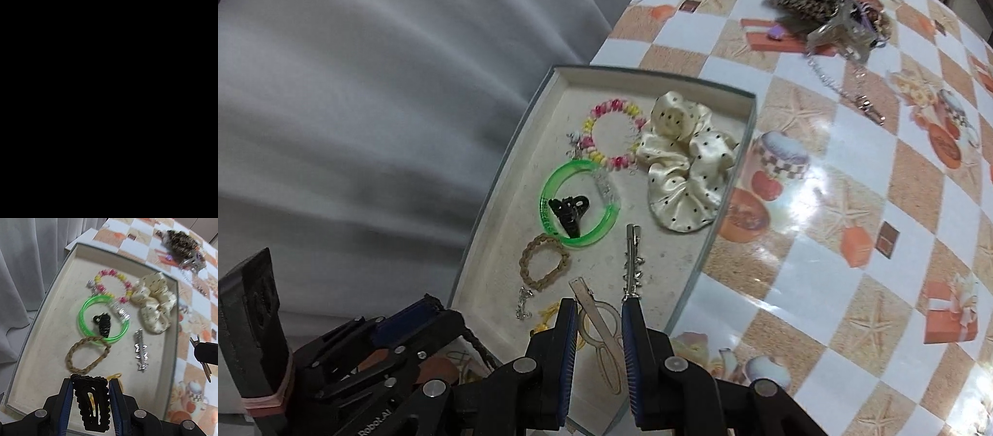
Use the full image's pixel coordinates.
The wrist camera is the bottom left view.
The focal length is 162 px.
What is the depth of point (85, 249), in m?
0.268
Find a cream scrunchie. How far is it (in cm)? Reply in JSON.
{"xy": [154, 302], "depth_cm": 25.2}
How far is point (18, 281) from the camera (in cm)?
55.3
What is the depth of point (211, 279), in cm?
35.6
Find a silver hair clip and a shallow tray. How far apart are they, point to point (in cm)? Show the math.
Silver hair clip: at (141, 354), depth ≈ 24.6 cm
Shallow tray: at (40, 320), depth ≈ 22.4 cm
Offset across the image ≈ 16.2 cm
Depth offset = 24.6 - 22.4 = 2.2 cm
Distance = √(offset across the image² + depth offset²) = √(16.2² + 2.2²) = 16.3 cm
